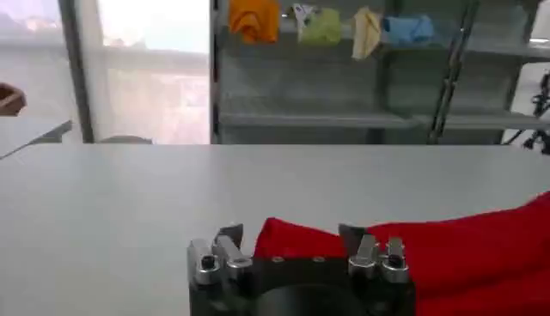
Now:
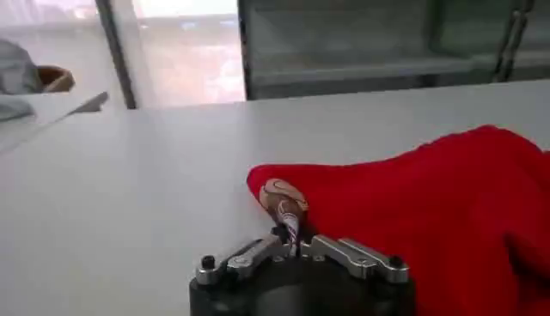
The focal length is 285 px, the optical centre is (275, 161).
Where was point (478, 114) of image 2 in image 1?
[415, 173]
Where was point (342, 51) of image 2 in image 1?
[304, 99]
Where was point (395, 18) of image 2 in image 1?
[351, 75]
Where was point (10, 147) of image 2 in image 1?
out of view
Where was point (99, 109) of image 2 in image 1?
[60, 139]
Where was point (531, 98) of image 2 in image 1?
[455, 161]
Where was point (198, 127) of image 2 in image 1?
[168, 168]
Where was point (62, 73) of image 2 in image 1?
[14, 93]
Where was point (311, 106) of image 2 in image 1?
[275, 154]
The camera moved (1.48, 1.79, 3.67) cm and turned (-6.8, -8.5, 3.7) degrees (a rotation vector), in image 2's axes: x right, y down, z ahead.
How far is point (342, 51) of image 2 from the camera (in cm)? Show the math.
Same point in image 1: (304, 99)
Lens distortion: small
Without the rotation = (304, 99) rotated by (6.8, 8.5, -3.7) degrees = (344, 57)
Parallax in y = 57 - 51 = 6 px, too small to triangulate
Estimated depth ~ 137.8 cm
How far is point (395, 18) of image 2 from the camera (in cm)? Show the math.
Same point in image 1: (351, 75)
Lens distortion: small
Without the rotation = (351, 75) rotated by (6.8, 8.5, -3.7) degrees = (396, 24)
Parallax in y = 24 - 18 = 6 px, too small to triangulate
Estimated depth ~ 136.0 cm
